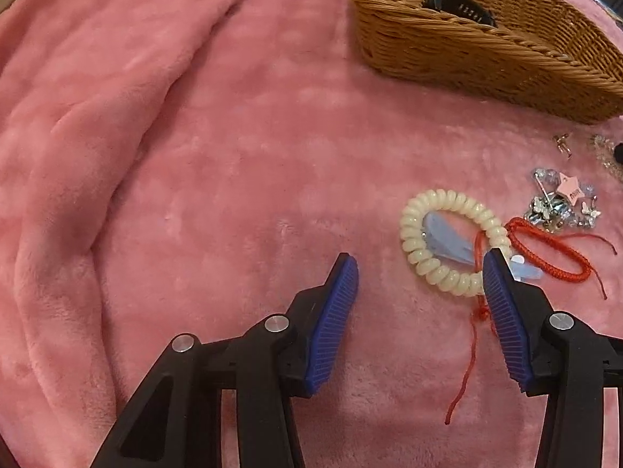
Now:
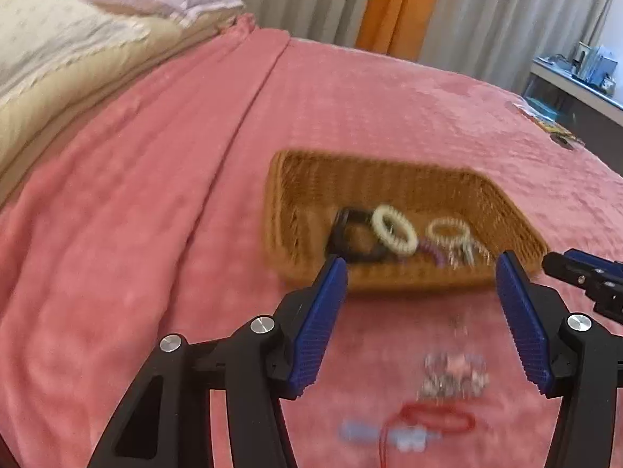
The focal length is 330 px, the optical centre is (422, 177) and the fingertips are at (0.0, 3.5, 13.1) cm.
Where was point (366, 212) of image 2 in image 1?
out of view
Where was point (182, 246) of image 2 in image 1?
[222, 13]
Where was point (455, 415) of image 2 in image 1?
[566, 253]
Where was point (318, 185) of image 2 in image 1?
out of view
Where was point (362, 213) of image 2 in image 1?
out of view
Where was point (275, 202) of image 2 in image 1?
out of view
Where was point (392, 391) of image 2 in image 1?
[495, 201]
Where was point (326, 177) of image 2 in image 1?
out of view
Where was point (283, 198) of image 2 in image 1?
out of view
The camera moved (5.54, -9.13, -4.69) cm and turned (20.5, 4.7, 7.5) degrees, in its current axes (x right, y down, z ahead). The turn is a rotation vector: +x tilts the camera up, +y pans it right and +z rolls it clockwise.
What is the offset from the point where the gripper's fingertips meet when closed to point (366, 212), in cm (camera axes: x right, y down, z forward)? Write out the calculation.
In image 1: out of view, so can't triangulate
Depth ≈ 32.9 cm
Right of the camera = (x - centre x) * depth / focal length = (366 - 422) * 32.9 / 330 = -5.6 cm
Down from the camera = (y - centre y) * depth / focal length = (212 - 177) * 32.9 / 330 = 3.5 cm
From the fingertips = (right, down, depth) - fingertips = (-5.6, 3.5, 32.9) - (0.0, 3.5, 13.1) = (-5.6, 0.0, 19.8) cm
If I closed now, would that point be between the fingertips? no
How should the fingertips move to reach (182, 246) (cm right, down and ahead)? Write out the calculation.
In image 1: (222, 13)
Lens distortion: too large to triangulate
Depth ≈ 23.8 cm
Right of the camera ≈ -21.9 cm
Down from the camera ≈ 6.3 cm
From the fingertips = (right, down, depth) - fingertips = (-21.9, 6.3, 23.8) - (0.0, 3.5, 13.1) = (-21.9, 2.8, 10.7) cm
If I closed now, would that point be between the fingertips? no
